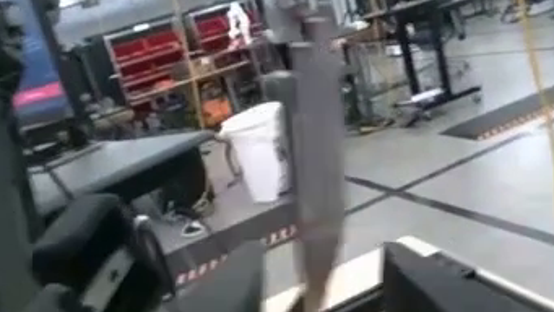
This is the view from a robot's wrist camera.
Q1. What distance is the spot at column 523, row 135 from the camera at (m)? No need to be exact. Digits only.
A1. 3.4

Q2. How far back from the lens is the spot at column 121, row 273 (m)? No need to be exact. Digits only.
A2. 0.2

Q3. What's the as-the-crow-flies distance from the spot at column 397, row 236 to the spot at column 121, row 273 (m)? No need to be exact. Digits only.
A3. 2.5

